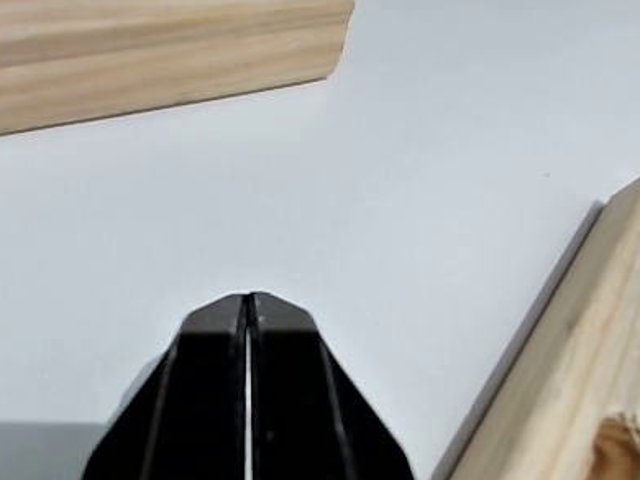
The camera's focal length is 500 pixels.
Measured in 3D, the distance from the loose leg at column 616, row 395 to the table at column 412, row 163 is 81 millimetres.
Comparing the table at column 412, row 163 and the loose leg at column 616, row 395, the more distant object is the table.
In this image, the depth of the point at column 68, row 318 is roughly 95 millimetres.
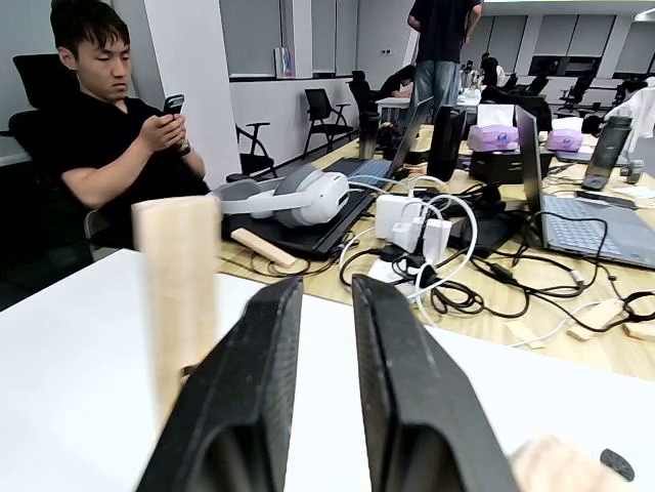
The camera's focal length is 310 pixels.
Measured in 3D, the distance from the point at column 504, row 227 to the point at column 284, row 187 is 459 millimetres.
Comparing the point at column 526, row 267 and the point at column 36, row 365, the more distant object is the point at column 526, row 267.
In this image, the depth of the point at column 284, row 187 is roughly 592 millimetres.
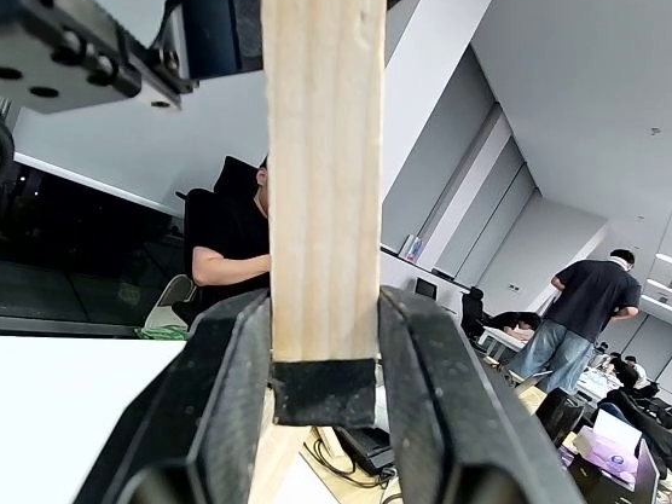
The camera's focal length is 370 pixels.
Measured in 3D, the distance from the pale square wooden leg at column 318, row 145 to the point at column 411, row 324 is 51 millimetres.
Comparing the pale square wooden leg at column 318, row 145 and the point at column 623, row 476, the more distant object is the point at column 623, row 476.
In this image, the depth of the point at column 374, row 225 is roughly 98 millimetres.
